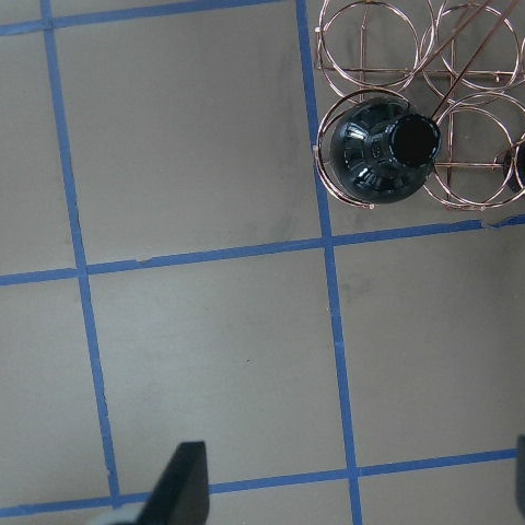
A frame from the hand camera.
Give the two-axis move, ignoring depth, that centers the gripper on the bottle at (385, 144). Right 0.024 meters, up 0.109 meters.
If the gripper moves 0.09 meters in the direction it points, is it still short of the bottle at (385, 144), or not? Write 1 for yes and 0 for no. 1
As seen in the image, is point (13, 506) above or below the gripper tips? Below.
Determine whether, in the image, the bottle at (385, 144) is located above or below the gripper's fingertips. Above.
